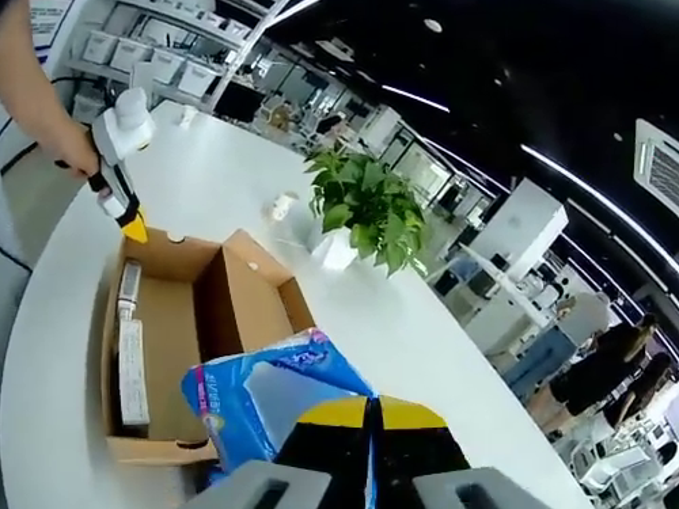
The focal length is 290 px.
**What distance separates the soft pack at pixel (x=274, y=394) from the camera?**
0.1 m.

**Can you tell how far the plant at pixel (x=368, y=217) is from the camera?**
0.7 m.

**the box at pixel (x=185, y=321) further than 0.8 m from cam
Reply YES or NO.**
NO.

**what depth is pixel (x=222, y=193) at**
0.7 m.

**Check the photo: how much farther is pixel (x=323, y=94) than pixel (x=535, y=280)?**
1.1 m.

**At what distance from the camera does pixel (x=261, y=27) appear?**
1.5 m.

